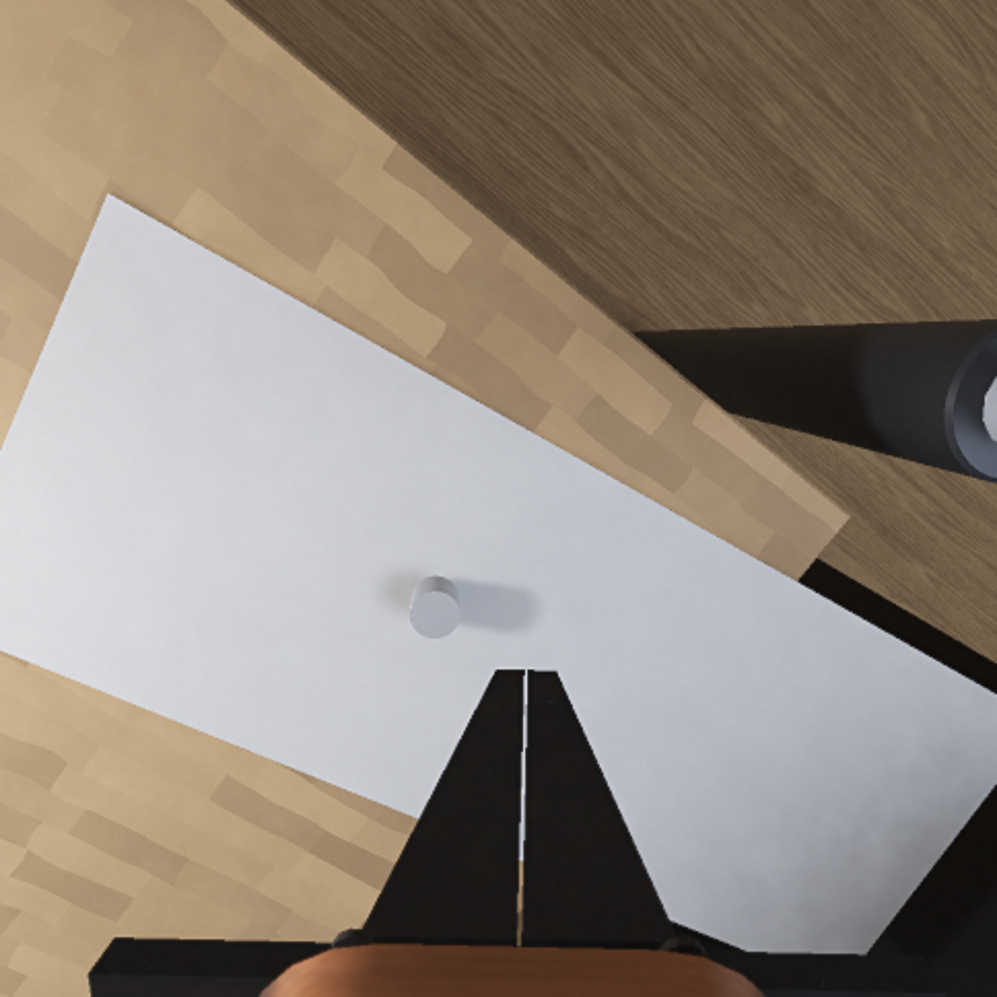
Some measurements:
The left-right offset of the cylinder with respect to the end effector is 5.0cm to the left.
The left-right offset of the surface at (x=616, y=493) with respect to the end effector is 4.8cm to the right.
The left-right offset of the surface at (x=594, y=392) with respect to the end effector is 3.4cm to the right.
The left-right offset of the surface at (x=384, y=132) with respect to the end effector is 6.9cm to the left.
